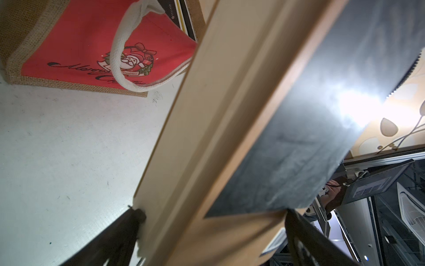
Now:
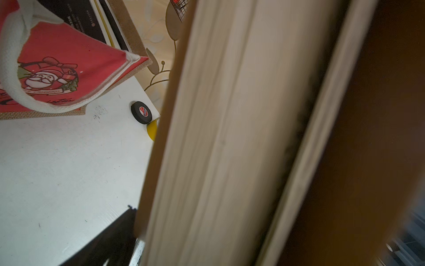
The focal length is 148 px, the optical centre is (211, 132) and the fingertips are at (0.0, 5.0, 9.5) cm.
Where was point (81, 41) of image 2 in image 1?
[168, 31]
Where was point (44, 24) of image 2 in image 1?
[151, 14]
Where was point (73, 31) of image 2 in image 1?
[168, 21]
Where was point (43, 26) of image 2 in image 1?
[150, 15]
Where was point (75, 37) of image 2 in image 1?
[166, 26]
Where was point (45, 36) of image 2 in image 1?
[146, 24]
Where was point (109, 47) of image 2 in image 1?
[188, 39]
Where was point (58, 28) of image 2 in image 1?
[158, 18]
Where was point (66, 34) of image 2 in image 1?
[161, 23]
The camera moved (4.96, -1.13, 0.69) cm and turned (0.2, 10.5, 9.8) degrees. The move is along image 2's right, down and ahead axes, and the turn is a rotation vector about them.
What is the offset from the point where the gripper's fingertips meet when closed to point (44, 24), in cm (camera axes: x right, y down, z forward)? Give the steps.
Match in image 1: (151, 14)
Lens distortion: small
Without the rotation = (151, 14) rotated by (-0.2, -10.5, -9.8) degrees = (94, 17)
Disparity in x = 94 - 44 = 50 px
Pixels from centre = 94 - 211 = -117 px
Depth = (focal length * move right - pixels from centre * move ahead) / disparity = (148 * 4.96 - (-117) * 0.69) / 50 = (734.08 - (-80.73)) / 50 = 814.81 / 50 = 16.3 cm
Right of the camera ~ -18.5 cm
Down from the camera ~ -11.1 cm
Offset = (right, down, depth) - fingertips = (-18.5, -11.1, 16.3) - (0.0, 5.0, 9.5) = (-18.5, -16.1, 6.8) cm
Is that point where the fingertips would close? no
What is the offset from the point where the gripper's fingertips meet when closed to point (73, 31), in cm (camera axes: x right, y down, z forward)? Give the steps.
Match in image 1: (168, 21)
Lens distortion: small
Without the rotation = (168, 21) rotated by (-0.2, -10.5, -9.8) degrees = (116, 24)
Disparity in x = 116 - 73 = 43 px
Pixels from centre = 116 - 211 = -95 px
Depth = (focal length * move right - pixels from centre * move ahead) / disparity = (148 * 4.96 - (-95) * 0.69) / 43 = (734.08 - (-65.55)) / 43 = 799.63 / 43 = 18.6 cm
Right of the camera ~ -17.5 cm
Down from the camera ~ -11.9 cm
Offset = (right, down, depth) - fingertips = (-17.5, -11.9, 18.6) - (0.0, 5.0, 9.5) = (-17.5, -16.9, 9.1) cm
Is that point where the fingertips would close? no
